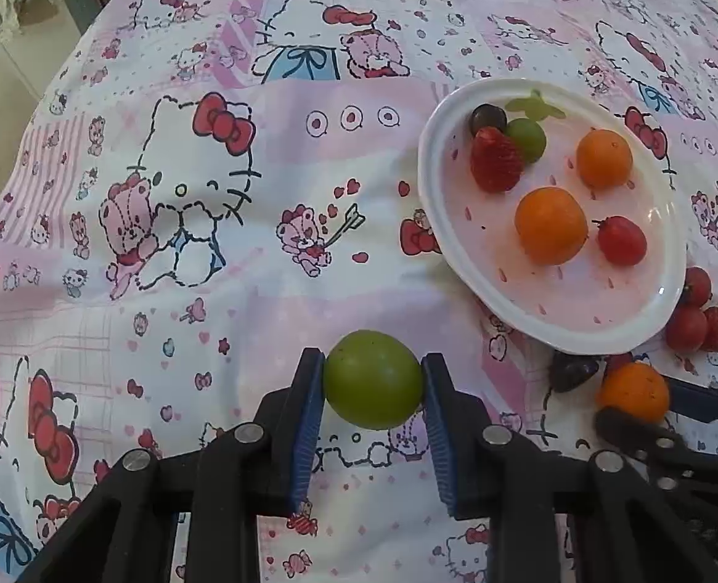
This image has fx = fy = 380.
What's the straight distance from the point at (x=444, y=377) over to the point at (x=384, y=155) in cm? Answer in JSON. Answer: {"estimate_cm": 15.1}
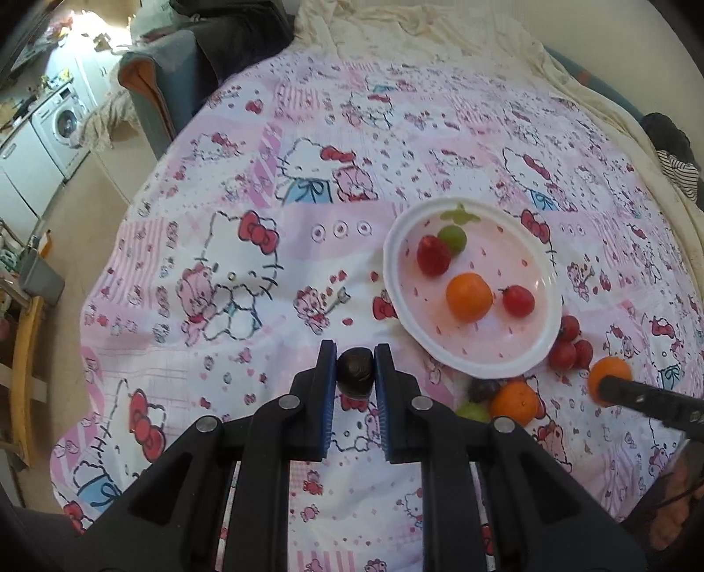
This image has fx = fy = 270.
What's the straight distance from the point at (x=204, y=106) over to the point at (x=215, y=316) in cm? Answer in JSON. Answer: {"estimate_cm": 30.8}
